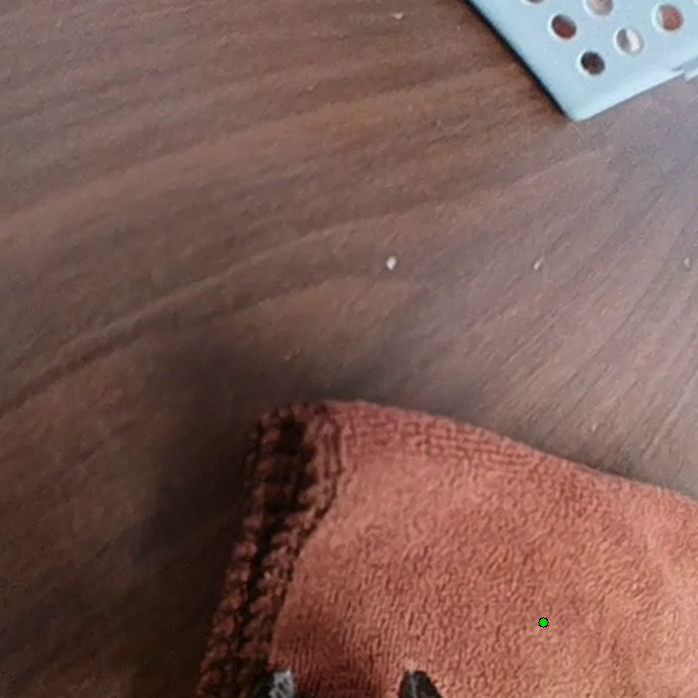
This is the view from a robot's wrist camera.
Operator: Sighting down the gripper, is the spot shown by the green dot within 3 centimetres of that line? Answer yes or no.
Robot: no
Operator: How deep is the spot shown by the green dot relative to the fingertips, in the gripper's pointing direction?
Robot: 3.1 centimetres
